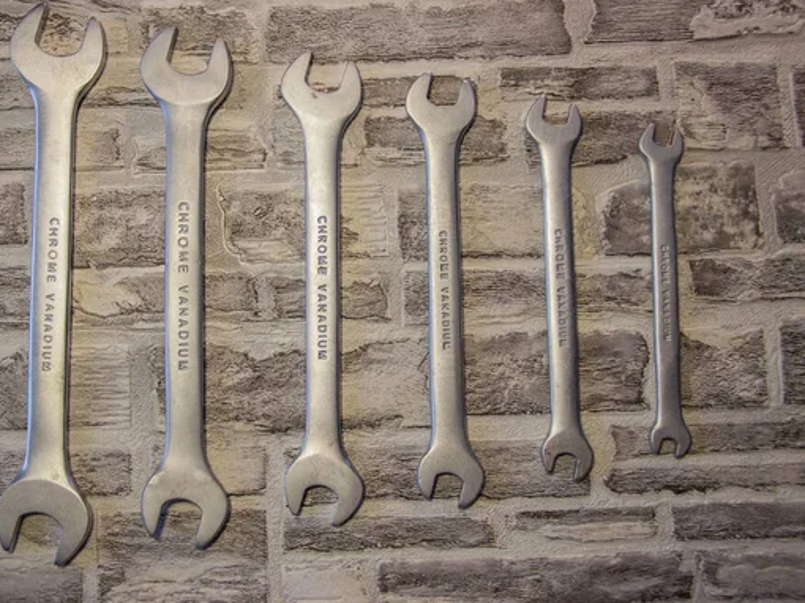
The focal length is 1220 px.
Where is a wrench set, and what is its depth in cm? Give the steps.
Position in the image: (324, 289)
Edges: (35, 280), (674, 299)
Size in pixels = sqrt((674 - 35)^2 + (299 - 280)^2) = 639 px
Physical size ≈ 23.5 cm
Distance from the camera = focal length * physical size / size in pixels = 1220 * 23.5 / 639 = 44.9 cm
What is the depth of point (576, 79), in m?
0.47
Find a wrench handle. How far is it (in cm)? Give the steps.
Position in the image: (51, 281)
Edges: (48, 471), (54, 98)
Size in pixels = sqrt((54 - 48)^2 + (471 - 98)^2) = 373 px
Physical size ≈ 13.6 cm
Distance from the camera = focal length * physical size / size in pixels = 1220 * 13.6 / 373 = 44.5 cm
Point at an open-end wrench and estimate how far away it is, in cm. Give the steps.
Position in the image: (49, 284)
Edges: (44, 5), (59, 564)
Size in pixels = sqrt((59 - 44)^2 + (564 - 5)^2) = 559 px
Physical size ≈ 20.4 cm
Distance from the camera = focal length * physical size / size in pixels = 1220 * 20.4 / 559 = 44.5 cm
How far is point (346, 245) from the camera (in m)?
0.46
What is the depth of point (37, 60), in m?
0.46
